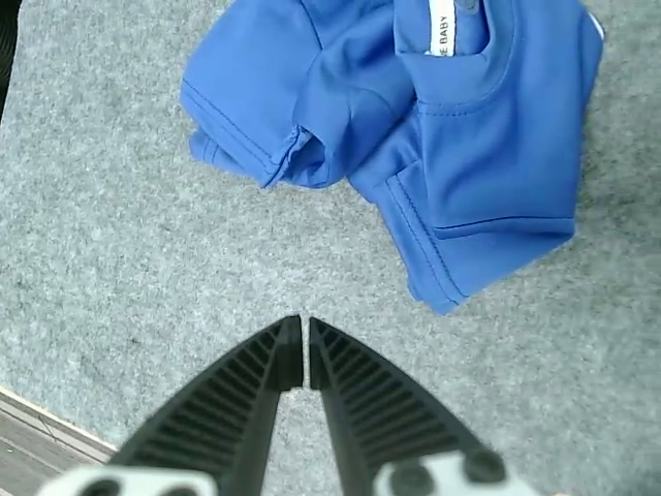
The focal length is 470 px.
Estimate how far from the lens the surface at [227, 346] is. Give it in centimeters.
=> 30
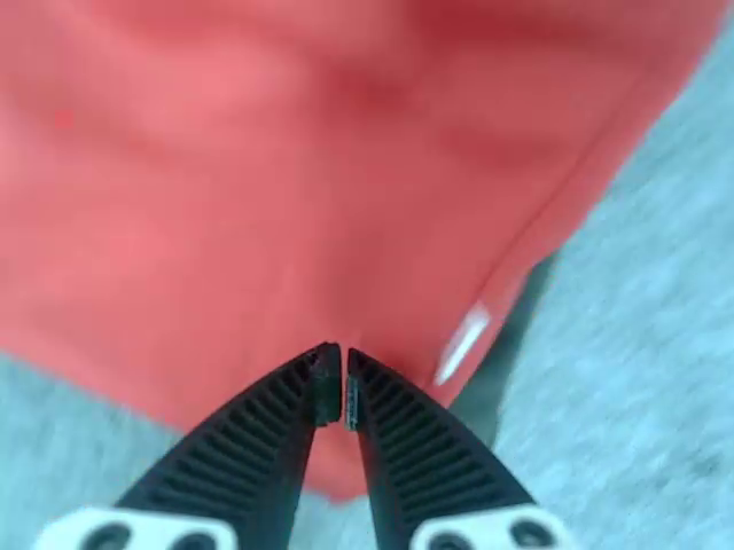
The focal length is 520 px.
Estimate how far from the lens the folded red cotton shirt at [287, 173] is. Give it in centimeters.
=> 15
